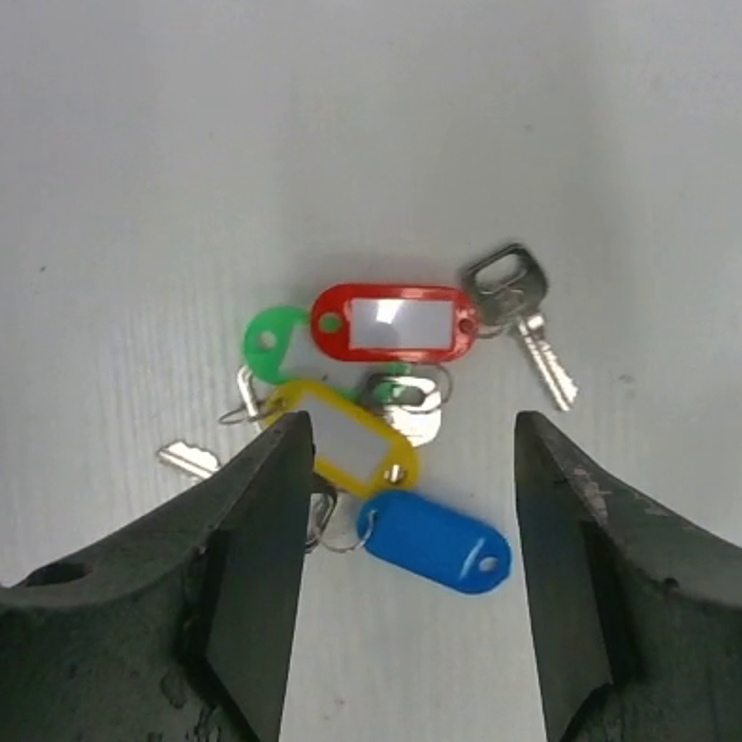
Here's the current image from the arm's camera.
[request] Poking the bare silver key at column 518, row 304 so it drifts toward the red tag at column 392, row 322: right or left side, as the camera sees it?
[reply] right
[request] After a 90-degree counterclockwise rotation of the image, is the red tag at column 392, row 322 positioned above or below the bare silver key at column 518, row 304?
[reply] below
